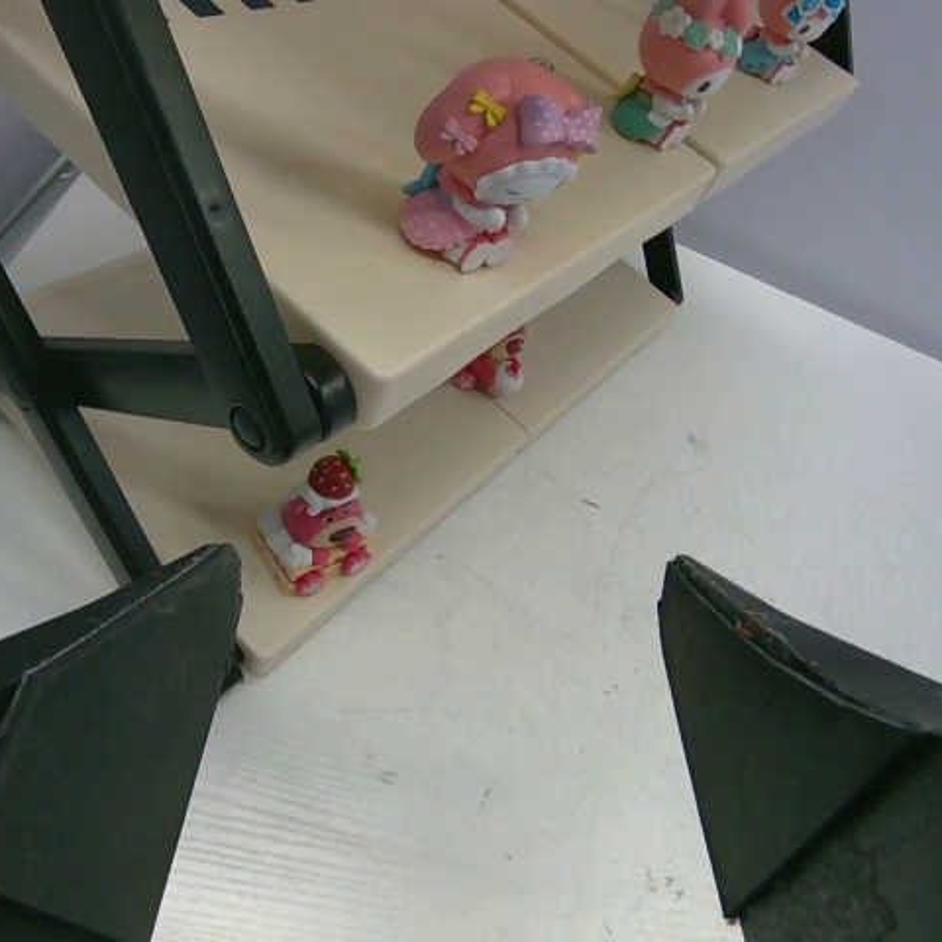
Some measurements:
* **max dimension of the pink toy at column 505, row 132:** 5.6 cm
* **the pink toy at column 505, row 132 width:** 3.3 cm
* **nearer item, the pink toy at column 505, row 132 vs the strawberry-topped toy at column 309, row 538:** the pink toy
